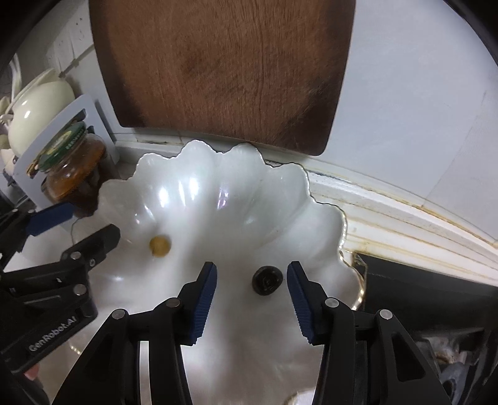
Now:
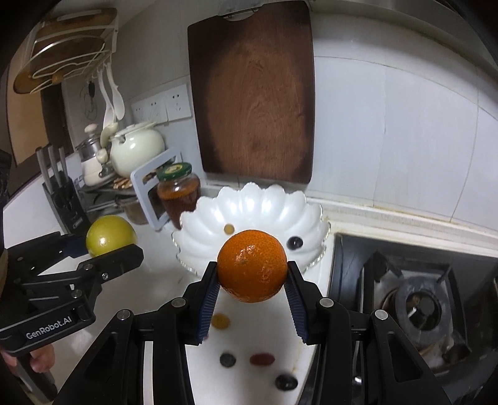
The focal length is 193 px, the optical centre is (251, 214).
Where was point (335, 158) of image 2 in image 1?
[386, 108]
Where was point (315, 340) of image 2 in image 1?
on the gripper
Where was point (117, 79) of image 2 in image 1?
out of view
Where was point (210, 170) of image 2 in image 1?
[127, 123]
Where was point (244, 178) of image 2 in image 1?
[187, 130]
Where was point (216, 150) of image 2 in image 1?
[127, 88]
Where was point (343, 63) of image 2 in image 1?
out of view
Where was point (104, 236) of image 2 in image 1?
moved
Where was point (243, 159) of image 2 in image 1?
[172, 97]
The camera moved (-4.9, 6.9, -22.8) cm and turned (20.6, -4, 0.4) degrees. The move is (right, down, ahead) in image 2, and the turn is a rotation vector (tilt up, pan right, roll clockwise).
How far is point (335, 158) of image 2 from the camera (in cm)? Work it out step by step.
Same point in image 1: (386, 108)
Lens distortion: too large to triangulate
Depth ≈ 36.2 cm
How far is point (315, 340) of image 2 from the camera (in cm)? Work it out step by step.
Same point in image 1: it moves with the camera, so can't triangulate
Depth ≈ 6.4 cm
